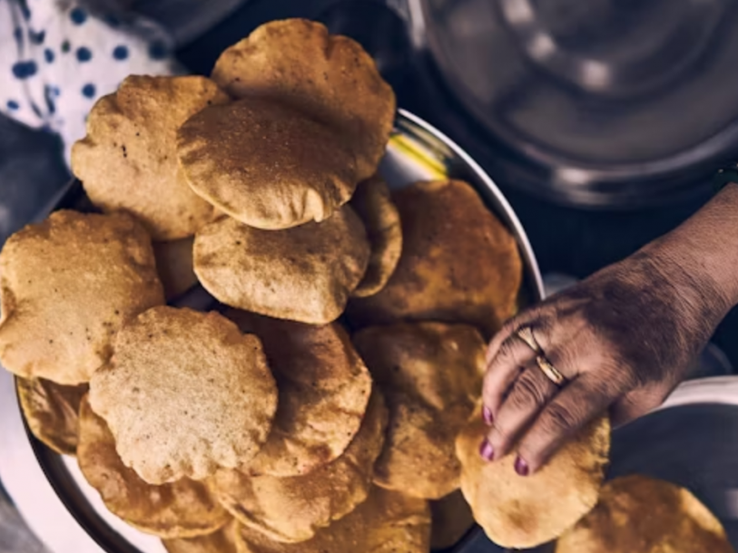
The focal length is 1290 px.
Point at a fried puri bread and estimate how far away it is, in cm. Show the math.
Position in the image: (184, 395)
Edge pixels: (93, 377), (274, 412)
Size in the image = √((274 - 93)² + (412 - 377)²) = 184 px
Real size ≈ 10.2 cm
Distance from the camera = focal length · real size / size in the image = 1290 · 10.2 / 184 = 71.5 cm
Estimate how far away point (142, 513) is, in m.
0.746
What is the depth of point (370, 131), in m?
0.763
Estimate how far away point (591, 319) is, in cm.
72.3
